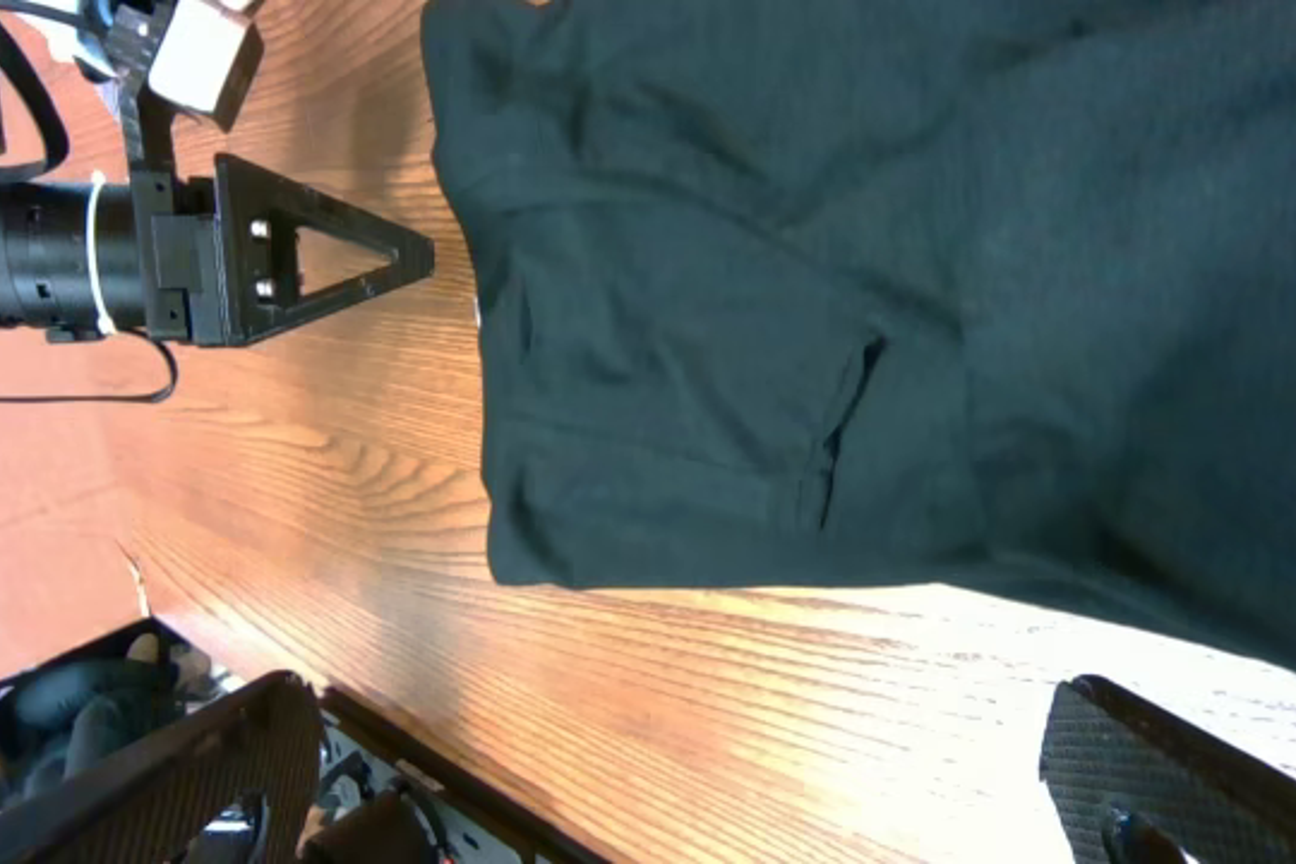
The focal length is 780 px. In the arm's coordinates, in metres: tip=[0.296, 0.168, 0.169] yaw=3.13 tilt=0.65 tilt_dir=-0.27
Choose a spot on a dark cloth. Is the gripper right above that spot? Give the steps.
Dark cloth: pixel (963, 274)
Spot straight below the gripper: (1029, 424)
Error right in the picture ≈ -0.024 m
Error up in the picture ≈ 0.042 m
Picture right, in the arm's axes = (cos(yaw), sin(yaw)) = (cos(3.13), sin(3.13)) = (-1.000, 0.012)
Picture up, in the arm's axes = (-sin(yaw), cos(yaw)) = (-0.012, -1.000)
Move = error right × picture right + error up × picture up = -0.024 × (-1.000, 0.012) + 0.042 × (-0.012, -1.000) = (0.023, -0.042) m
Target = tip + move = (0.296, 0.168) + (0.023, -0.042) = (0.319, 0.126) m
Length of the move = √(0.023² + (-0.042)²) = 0.048 m
Lined up (within 0.02 m)? 0.048 ≥ 0.02, so no
